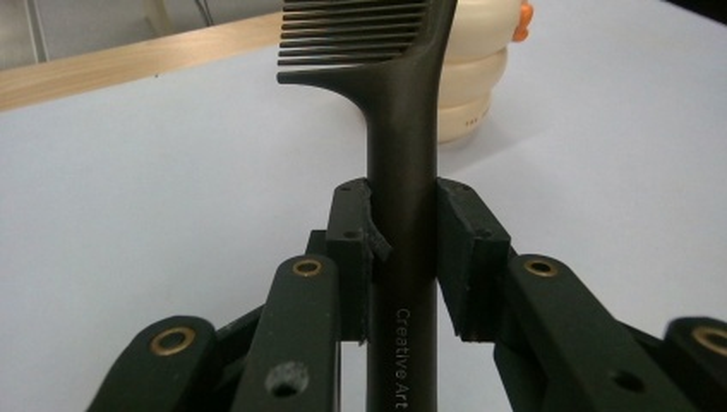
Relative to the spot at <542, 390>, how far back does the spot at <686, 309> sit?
approx. 0.141 meters
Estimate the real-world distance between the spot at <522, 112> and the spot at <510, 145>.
approx. 0.047 meters
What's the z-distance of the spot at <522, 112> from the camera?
approx. 0.307 meters
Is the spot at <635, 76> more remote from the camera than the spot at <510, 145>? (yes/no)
yes
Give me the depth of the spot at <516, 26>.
approx. 0.214 meters
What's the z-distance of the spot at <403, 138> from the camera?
approx. 0.085 meters
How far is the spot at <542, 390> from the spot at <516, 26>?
approx. 0.212 meters
